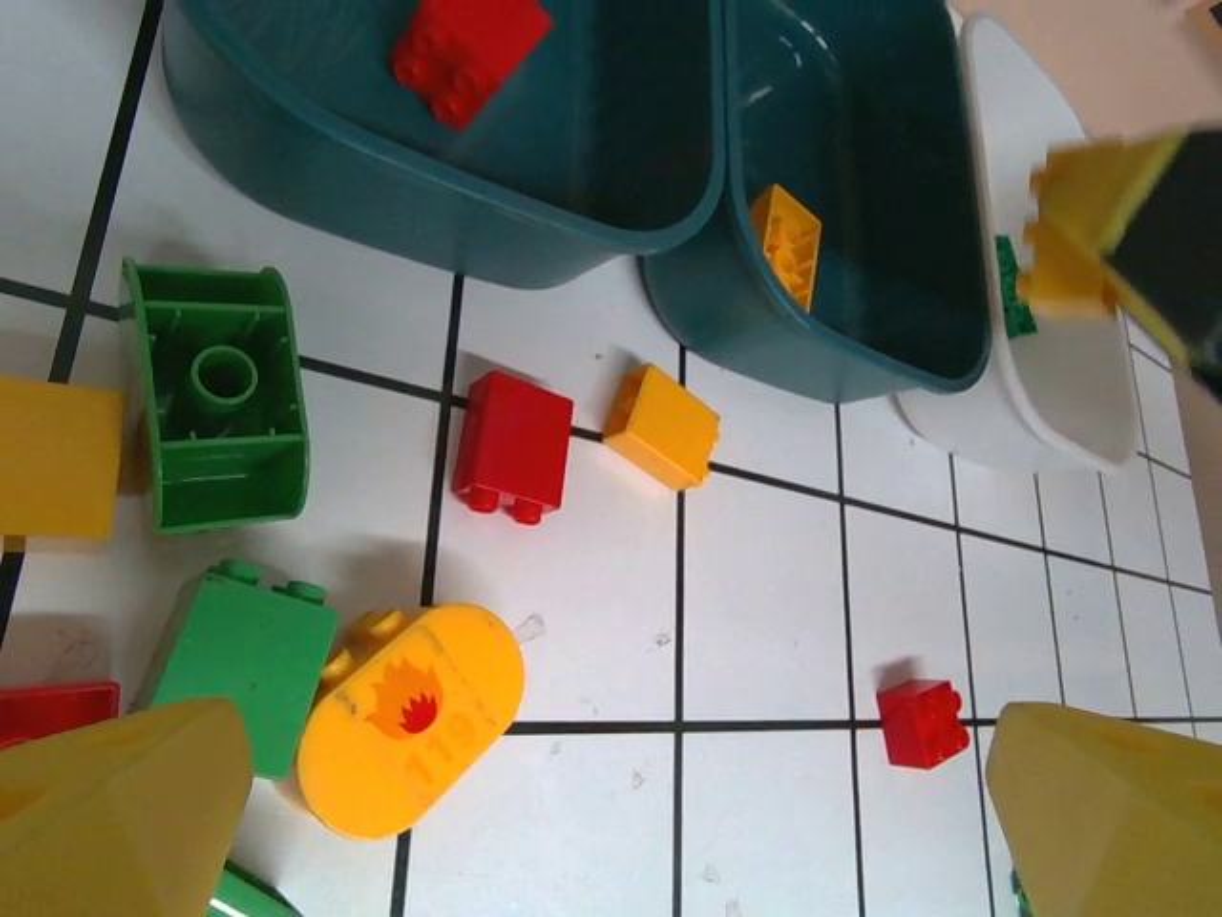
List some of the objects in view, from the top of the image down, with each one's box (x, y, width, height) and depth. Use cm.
red toy block: [391, 0, 161, 130]; 23.7 cm
teal plastic bin: [643, 0, 346, 401]; 40.8 cm
teal plastic bin: [162, 0, 564, 288]; 28.8 cm
white plastic bin: [897, 17, 241, 455]; 45.1 cm
yellow toy block: [750, 185, 71, 126]; 33.6 cm
green toy block: [995, 235, 42, 103]; 44.1 cm
green toy block: [120, 258, 189, 275]; 17.2 cm
yellow toy block: [603, 365, 117, 126]; 27.2 cm
red toy block: [453, 371, 120, 154]; 23.6 cm
yellow toy block: [0, 376, 124, 167]; 15.1 cm
green toy block: [136, 560, 202, 219]; 16.7 cm
yellow oval toy block: [294, 606, 231, 233]; 18.2 cm
red toy block: [876, 680, 94, 90]; 32.7 cm
red toy block: [0, 682, 120, 67]; 15.5 cm

